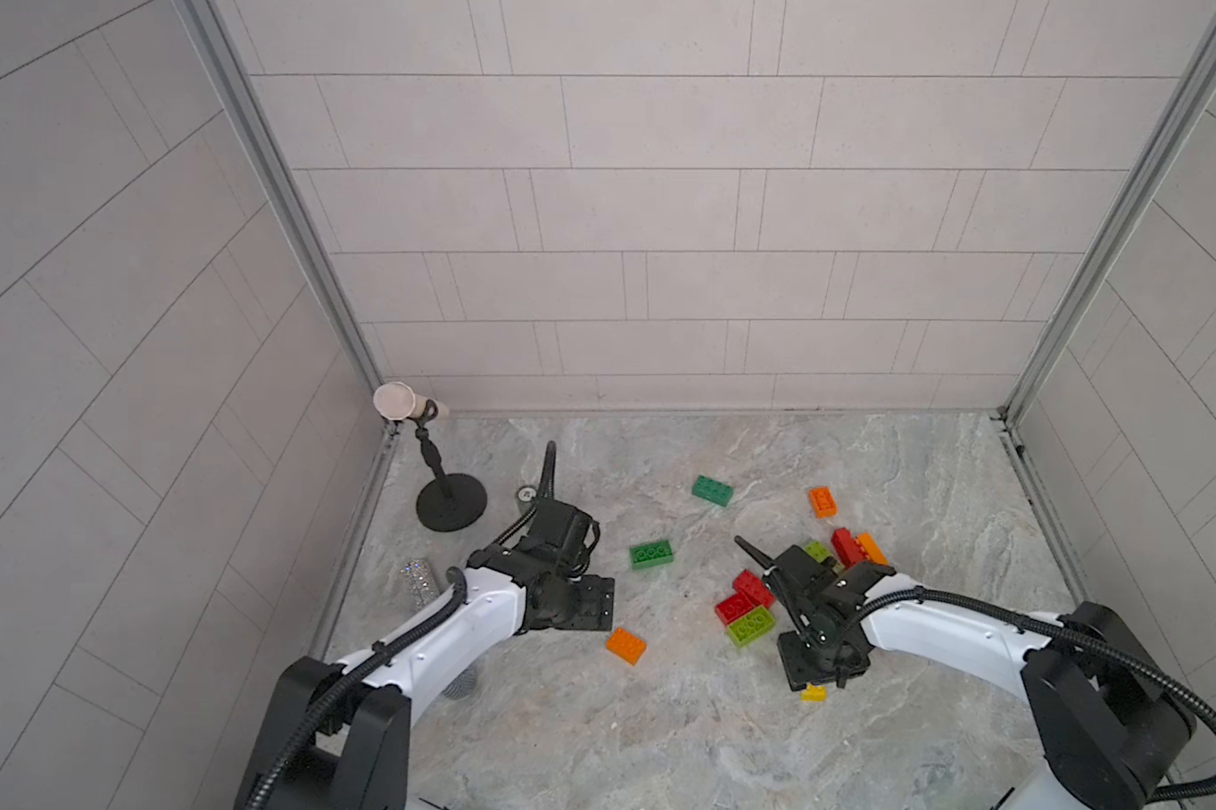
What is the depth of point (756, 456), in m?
1.15
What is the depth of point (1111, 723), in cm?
45.6
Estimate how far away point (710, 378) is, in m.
1.19
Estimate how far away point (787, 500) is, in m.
1.09
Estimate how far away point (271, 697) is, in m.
0.44
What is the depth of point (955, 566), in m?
1.01
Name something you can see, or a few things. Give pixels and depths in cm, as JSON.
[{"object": "black microphone stand", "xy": [447, 503], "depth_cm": 105.7}, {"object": "small orange lego brick", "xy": [823, 505], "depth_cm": 105.8}, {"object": "dark green lego brick", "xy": [707, 488], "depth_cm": 108.2}]
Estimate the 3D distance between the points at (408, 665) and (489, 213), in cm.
70.3
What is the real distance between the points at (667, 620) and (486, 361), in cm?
55.8
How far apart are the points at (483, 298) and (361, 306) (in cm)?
20.2
